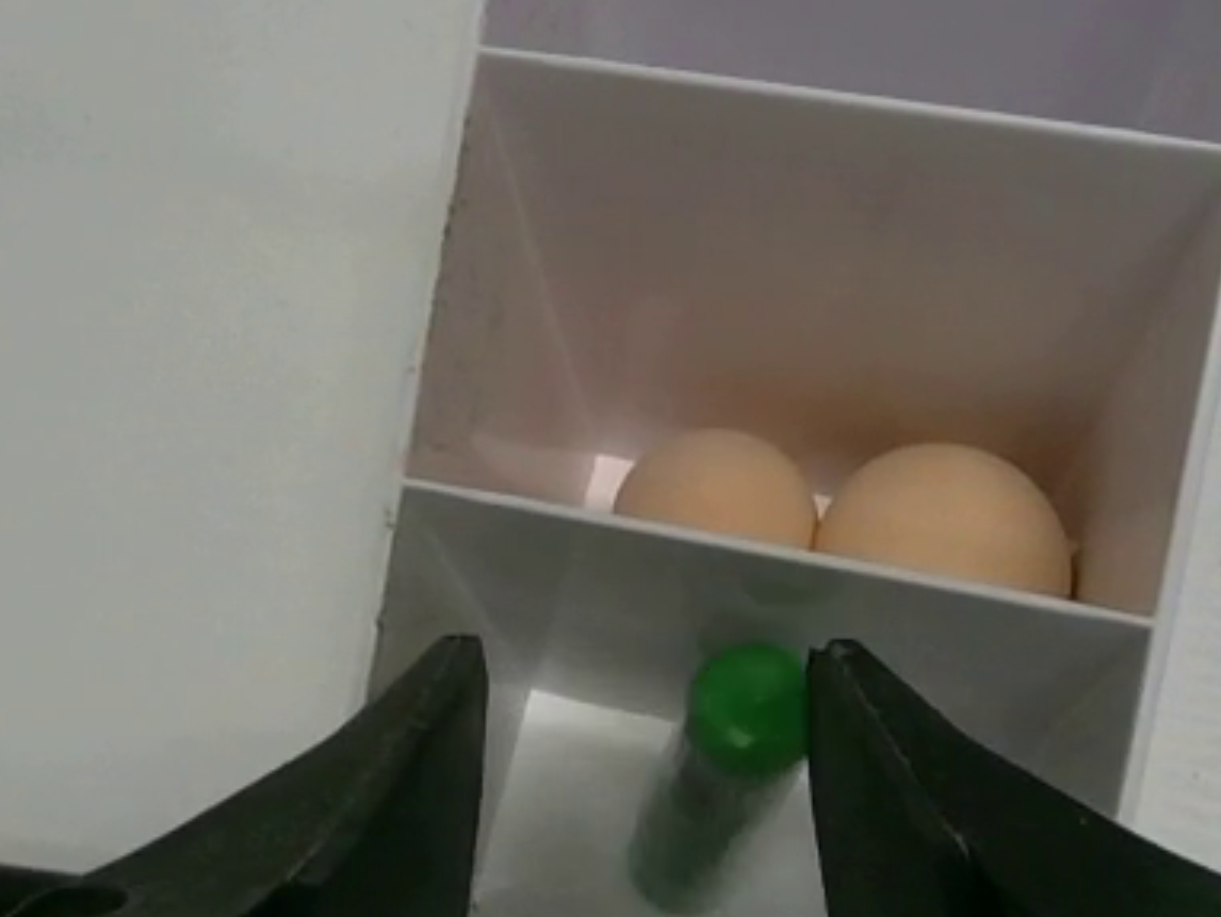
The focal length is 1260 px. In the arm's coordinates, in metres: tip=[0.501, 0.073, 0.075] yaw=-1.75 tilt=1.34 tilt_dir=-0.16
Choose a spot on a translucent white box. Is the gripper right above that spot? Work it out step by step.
Translucent white box: pixel (899, 103)
Going straight down, the gripper lands at: (689, 832)
Error right in the image ≈ 0.033 m
Error up in the image ≈ 0.060 m
Image right, in the arm's axes = (cos(yaw), sin(yaw)) = (cos(-1.75), sin(-1.75)) = (-0.178, -0.984)
Image up, in the arm's axes = (-sin(yaw), cos(yaw)) = (0.984, -0.178)
Move = error right · image right + error up · image up = 0.033 · (-0.178, -0.984) + 0.060 · (0.984, -0.178) = (0.053, -0.043) m
New position = tip + move = (0.501, 0.073) + (0.053, -0.043) = (0.554, 0.030) m
Distance to move = √(0.053² + (-0.043)²) = 0.068 m
Lined up (within 0.02 m)? 0.068 ≥ 0.02, so no
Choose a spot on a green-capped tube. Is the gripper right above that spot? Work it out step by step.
Green-capped tube: pixel (723, 762)
Going straight down, the gripper lands at: (689, 832)
Error right in the image ≈ 0.009 m
Error up in the image ≈ -0.003 m
Image right, in the arm's axes = (cos(yaw), sin(yaw)) = (cos(-1.75), sin(-1.75)) = (-0.178, -0.984)
Image up, in the arm's axes = (-sin(yaw), cos(yaw)) = (0.984, -0.178)
Move = error right · image right + error up · image up = 0.009 · (-0.178, -0.984) + (-0.003) · (0.984, -0.178) = (-0.005, -0.008) m
New position = tip + move = (0.501, 0.073) + (-0.005, -0.008) = (0.496, 0.065) m
Distance to move = √((-0.005)² + (-0.008)²) = 0.009 m
Lined up (within 0.02 m)? 0.009 < 0.02, so yes
